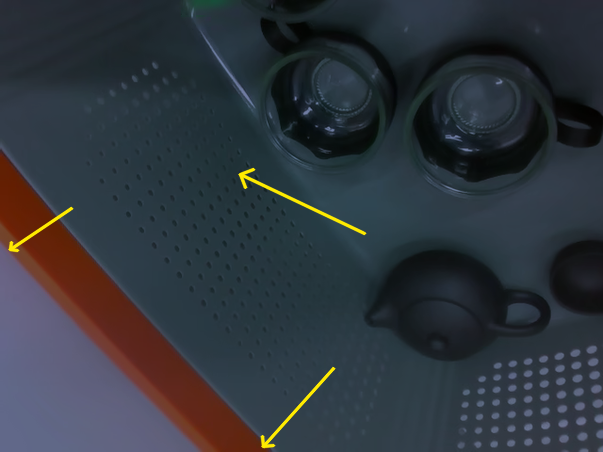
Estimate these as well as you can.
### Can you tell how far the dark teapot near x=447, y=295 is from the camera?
I'd say 36.8 cm.

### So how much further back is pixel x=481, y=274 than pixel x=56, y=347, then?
Depth difference is 5.2 cm.

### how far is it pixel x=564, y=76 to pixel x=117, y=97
The distance is about 24.5 cm.

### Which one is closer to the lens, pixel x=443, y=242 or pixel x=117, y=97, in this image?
It's pixel x=117, y=97.

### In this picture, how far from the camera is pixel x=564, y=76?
31.6 cm or so.

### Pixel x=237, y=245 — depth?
Looks like 34.4 cm.

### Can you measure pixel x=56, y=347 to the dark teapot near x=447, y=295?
Looks like 23.8 cm.

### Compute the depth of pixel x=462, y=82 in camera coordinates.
Approximately 33.0 cm.

